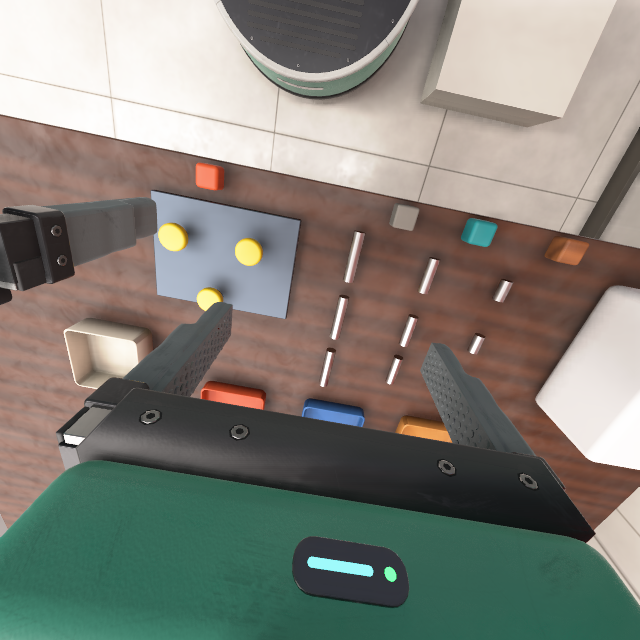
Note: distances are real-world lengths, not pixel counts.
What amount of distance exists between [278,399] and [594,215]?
1414mm

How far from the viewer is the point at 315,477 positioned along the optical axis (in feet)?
0.202

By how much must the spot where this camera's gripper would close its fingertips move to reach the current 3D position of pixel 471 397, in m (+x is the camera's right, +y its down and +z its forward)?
(0.058, 0.022, -0.043)

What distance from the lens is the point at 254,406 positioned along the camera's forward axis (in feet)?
1.766

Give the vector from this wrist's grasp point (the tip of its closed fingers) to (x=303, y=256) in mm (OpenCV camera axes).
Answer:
(-29, -101, 253)

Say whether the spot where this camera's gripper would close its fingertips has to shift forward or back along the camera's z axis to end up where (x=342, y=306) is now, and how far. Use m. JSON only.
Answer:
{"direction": "forward", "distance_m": 0.267}

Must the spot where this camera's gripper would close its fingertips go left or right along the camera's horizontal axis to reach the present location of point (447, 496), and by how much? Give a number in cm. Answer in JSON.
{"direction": "right", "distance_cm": 2.2}

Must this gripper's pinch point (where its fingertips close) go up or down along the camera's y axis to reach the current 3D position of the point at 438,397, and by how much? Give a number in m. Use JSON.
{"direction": "down", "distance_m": 0.028}

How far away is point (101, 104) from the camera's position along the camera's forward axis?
3.516 ft

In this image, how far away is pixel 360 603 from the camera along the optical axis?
0.044 meters

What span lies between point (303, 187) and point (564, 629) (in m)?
0.403

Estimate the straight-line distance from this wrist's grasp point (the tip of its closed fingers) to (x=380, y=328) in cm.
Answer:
31.1

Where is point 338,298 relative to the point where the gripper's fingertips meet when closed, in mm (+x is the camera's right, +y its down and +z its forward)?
(22, -42, 269)

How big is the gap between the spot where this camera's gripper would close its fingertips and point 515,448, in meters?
0.095

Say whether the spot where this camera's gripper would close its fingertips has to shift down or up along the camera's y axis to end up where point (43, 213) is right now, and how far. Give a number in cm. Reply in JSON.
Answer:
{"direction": "up", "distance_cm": 4.7}

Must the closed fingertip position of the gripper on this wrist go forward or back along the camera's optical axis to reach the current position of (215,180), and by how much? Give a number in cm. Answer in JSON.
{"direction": "forward", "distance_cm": 18.9}

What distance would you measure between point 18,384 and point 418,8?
57.69 inches

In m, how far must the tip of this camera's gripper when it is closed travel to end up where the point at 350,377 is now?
0.356

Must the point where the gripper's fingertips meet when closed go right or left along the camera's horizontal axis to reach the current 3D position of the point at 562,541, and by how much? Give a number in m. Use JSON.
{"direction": "right", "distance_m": 0.044}

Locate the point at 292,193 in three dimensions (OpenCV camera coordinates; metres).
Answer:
(-0.036, -0.166, 0.382)
